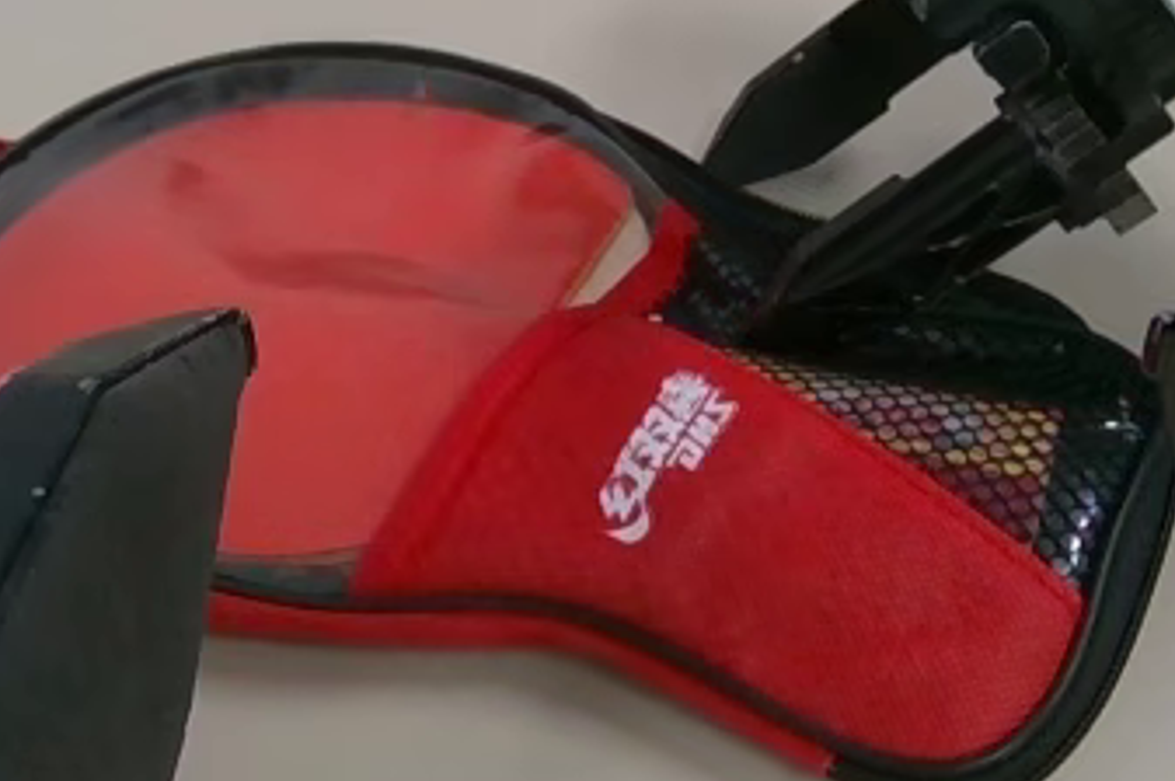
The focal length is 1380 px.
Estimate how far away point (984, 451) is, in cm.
26.3
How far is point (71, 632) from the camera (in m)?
0.07
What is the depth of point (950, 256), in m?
0.28
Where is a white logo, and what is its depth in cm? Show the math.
Location: (664, 441)
Endpoints: (610, 535), (707, 382)
Size in the image = √((707 - 610)² + (535 - 382)²) = 181 px
Actual size ≈ 3.5 cm
Depth = focal length × actual size / size in the image = 1380 × 3.5 / 181 = 26.7 cm
